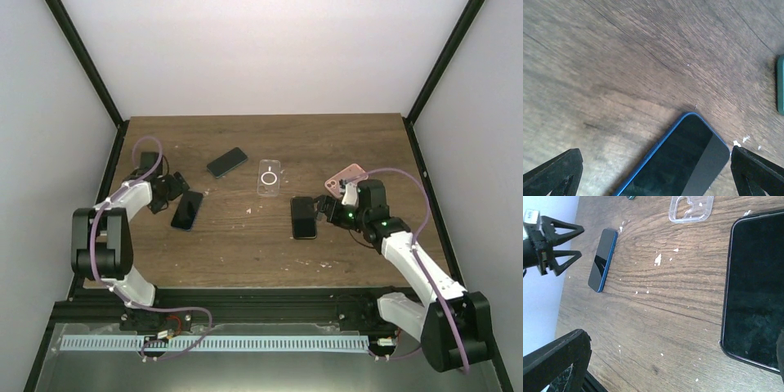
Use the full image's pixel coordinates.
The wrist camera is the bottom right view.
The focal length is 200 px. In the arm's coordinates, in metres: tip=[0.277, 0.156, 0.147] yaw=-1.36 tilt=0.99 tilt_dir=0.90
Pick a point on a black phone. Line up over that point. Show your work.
Black phone: at (766, 287)
Spot straight below the gripper: (777, 333)
Error right in the picture: about -0.005 m
Error up in the picture: about 0.042 m
Picture right, in the arm's axes = (cos(yaw), sin(yaw)) = (cos(-1.36), sin(-1.36)) = (0.209, -0.978)
Picture up, in the arm's axes = (-sin(yaw), cos(yaw)) = (0.978, 0.209)
Move = error right * picture right + error up * picture up = -0.005 * (0.209, -0.978) + 0.042 * (0.978, 0.209) = (0.040, 0.014) m
Target = tip + move = (0.277, 0.156) + (0.040, 0.014) = (0.317, 0.170) m
Distance to move = sqrt(0.040^2 + 0.014^2) = 0.042 m
Lined up before the move (within 0.02 m)? 0.042 >= 0.02, so no
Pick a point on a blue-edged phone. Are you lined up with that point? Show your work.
Blue-edged phone: at (602, 259)
Spot straight below the gripper: (777, 333)
Error right in the picture: about -0.370 m
Error up in the picture: about 0.152 m
Picture right, in the arm's axes = (cos(yaw), sin(yaw)) = (cos(-1.36), sin(-1.36)) = (0.209, -0.978)
Picture up, in the arm's axes = (-sin(yaw), cos(yaw)) = (0.978, 0.209)
Move = error right * picture right + error up * picture up = -0.370 * (0.209, -0.978) + 0.152 * (0.978, 0.209) = (0.071, 0.394) m
Target = tip + move = (0.277, 0.156) + (0.071, 0.394) = (0.348, 0.550) m
Distance to move = sqrt(0.071^2 + 0.394^2) = 0.400 m
Lined up (within 0.02 m)? 0.400 >= 0.02, so no
